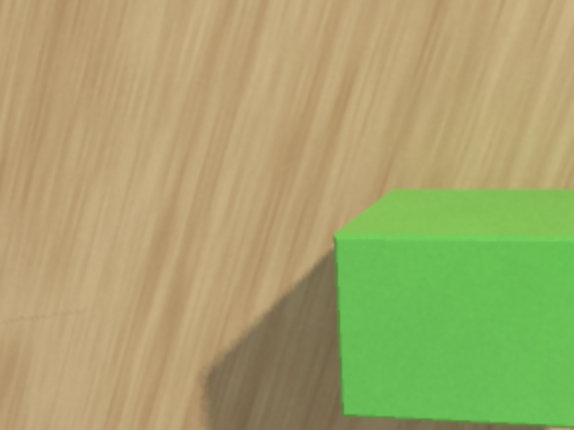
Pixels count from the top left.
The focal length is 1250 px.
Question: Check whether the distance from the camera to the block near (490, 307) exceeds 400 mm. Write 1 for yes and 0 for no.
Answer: 0

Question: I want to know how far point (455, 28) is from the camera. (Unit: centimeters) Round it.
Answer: 22 cm, roughly.

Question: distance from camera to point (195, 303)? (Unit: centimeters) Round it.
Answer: About 24 cm from the camera.

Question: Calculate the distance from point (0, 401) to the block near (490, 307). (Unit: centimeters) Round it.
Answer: Just about 12 cm.

